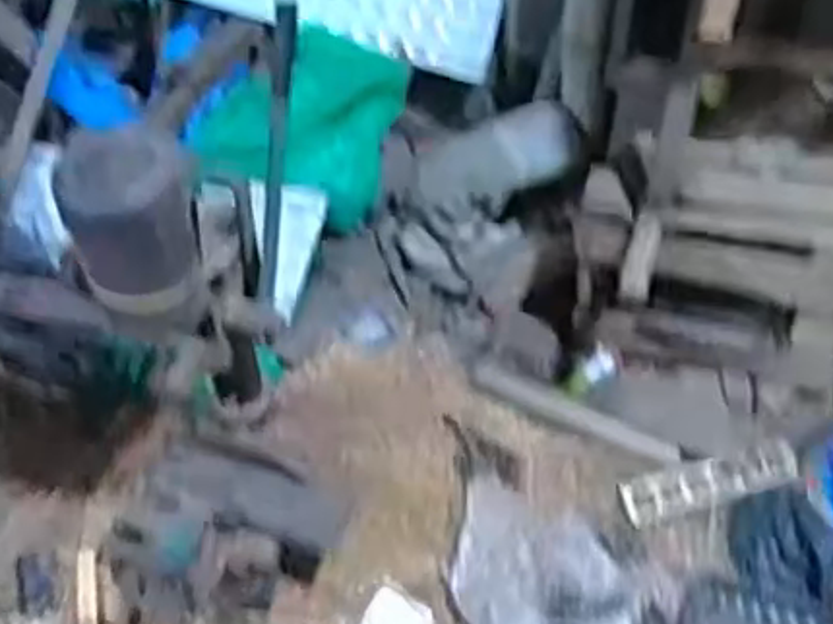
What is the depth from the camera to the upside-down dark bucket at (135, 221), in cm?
115.9
